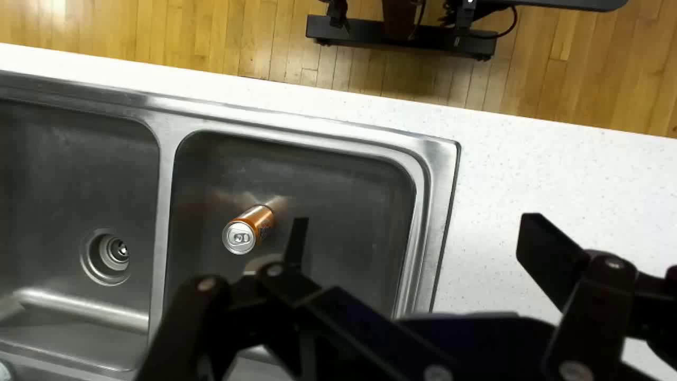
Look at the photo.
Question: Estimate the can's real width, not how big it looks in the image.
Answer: ~5.7 centimeters

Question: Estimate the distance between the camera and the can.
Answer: ~61.6 centimeters

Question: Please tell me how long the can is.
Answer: ~10.5 centimeters

